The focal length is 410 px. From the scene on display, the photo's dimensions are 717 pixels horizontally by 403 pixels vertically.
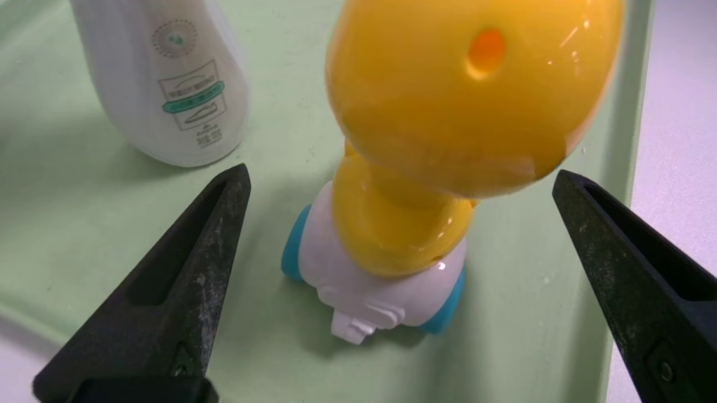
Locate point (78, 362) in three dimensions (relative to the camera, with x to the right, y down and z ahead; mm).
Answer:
(-43, 25, 64)

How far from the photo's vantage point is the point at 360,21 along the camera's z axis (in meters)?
0.060

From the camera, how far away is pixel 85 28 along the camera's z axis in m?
0.105

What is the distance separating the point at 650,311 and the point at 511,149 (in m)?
0.051

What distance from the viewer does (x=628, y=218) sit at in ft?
0.311

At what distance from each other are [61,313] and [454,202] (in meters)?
0.127

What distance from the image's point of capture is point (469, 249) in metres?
0.158

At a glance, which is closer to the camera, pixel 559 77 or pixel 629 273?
pixel 559 77

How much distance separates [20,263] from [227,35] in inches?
4.00

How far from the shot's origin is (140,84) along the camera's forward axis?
0.382 ft

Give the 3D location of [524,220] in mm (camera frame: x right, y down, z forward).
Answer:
(68, 8, 166)

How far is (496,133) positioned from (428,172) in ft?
0.043

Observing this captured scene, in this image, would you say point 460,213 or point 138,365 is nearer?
point 138,365

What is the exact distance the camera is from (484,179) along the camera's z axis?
6.5 cm

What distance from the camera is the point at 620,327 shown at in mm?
90

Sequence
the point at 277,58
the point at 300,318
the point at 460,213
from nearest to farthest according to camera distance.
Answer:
1. the point at 460,213
2. the point at 300,318
3. the point at 277,58

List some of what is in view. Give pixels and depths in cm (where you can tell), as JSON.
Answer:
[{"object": "yellow duck toy", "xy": [473, 70], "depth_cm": 5.4}, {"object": "clear bottle", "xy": [162, 76]}]

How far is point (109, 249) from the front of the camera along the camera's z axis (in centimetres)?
14.3
